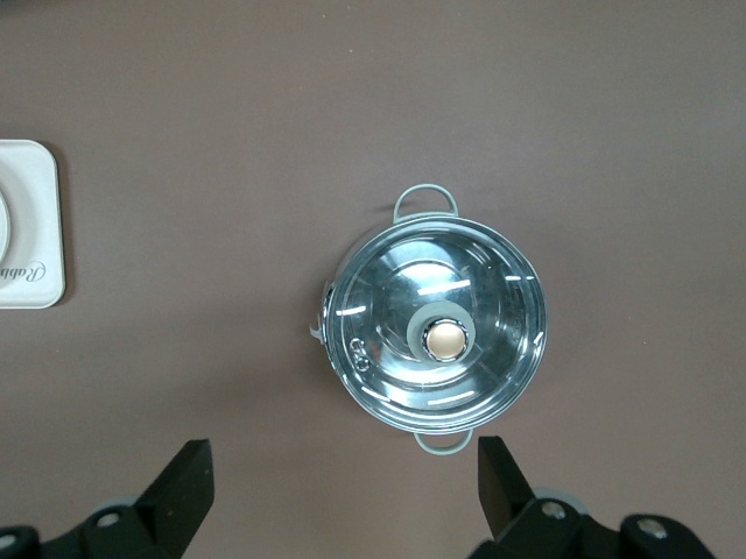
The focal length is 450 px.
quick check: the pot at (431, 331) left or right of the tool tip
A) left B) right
B
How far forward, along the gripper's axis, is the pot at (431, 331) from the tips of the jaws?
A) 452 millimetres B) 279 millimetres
B
